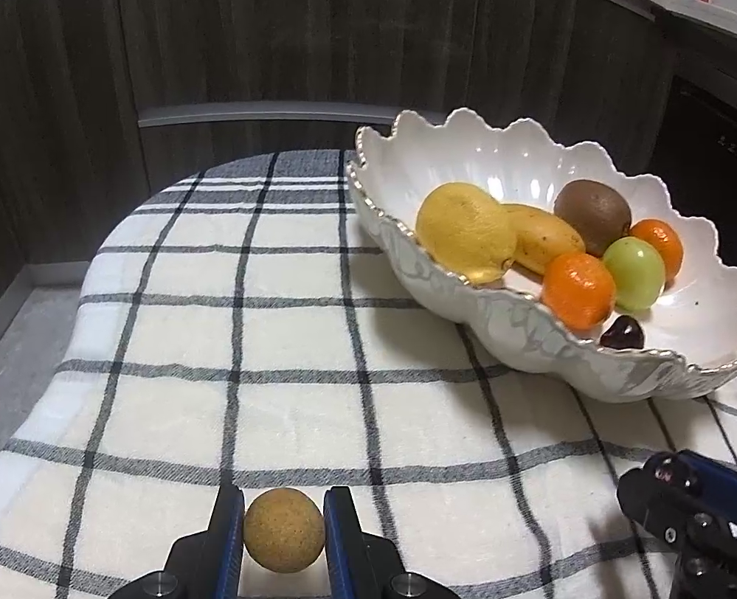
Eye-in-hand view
[INFO] additional distance the spot at <381, 349> beyond the spot at <483, 320>: 4.6 cm
[INFO] additional distance the spot at <175, 99> beyond the spot at <617, 409>: 49.9 cm
[INFO] additional distance the spot at <98, 96> beyond the spot at <594, 524>: 51.6 cm
[INFO] depth of the spot at <584, 237>: 31.3 cm
[INFO] 3D dist the spot at <381, 349> to the spot at <483, 320>: 6.5 cm
